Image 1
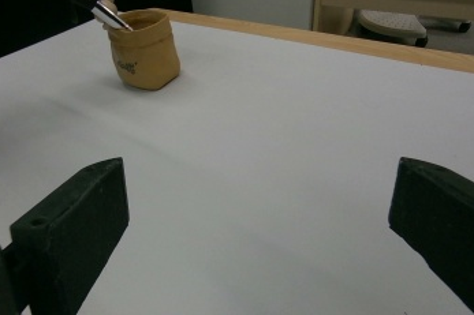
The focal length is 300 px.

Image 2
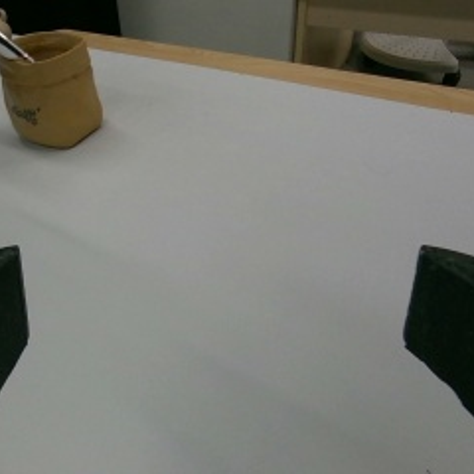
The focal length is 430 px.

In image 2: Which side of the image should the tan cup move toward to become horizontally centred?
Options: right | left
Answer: right
